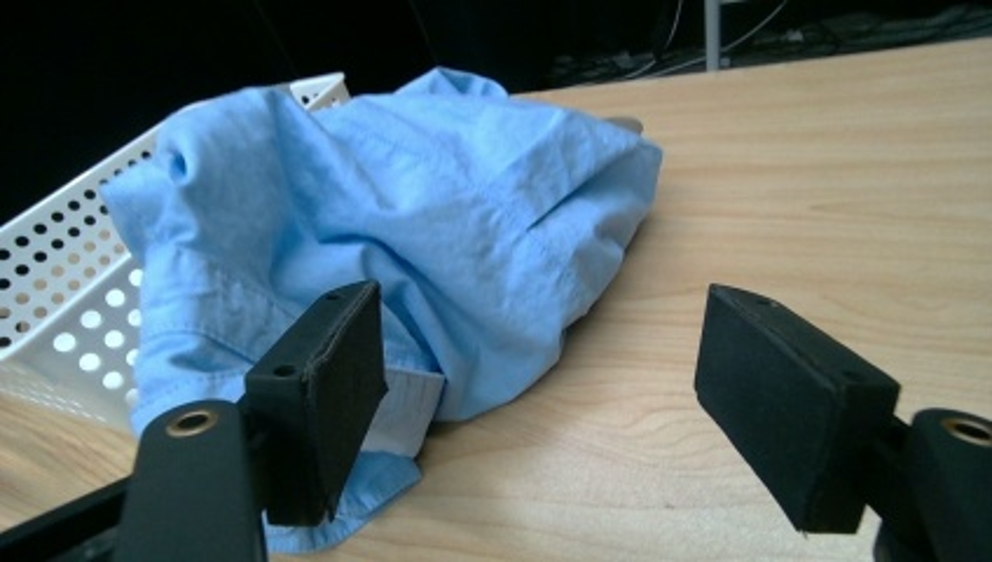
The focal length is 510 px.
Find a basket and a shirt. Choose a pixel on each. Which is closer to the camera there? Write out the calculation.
Basket: at (71, 270), depth ≈ 40.3 cm
Shirt: at (387, 223), depth ≈ 18.5 cm
Depths: 18.5 < 40.3
Closer: shirt
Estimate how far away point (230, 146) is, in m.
0.162
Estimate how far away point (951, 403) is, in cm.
17.1
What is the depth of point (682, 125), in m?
0.351
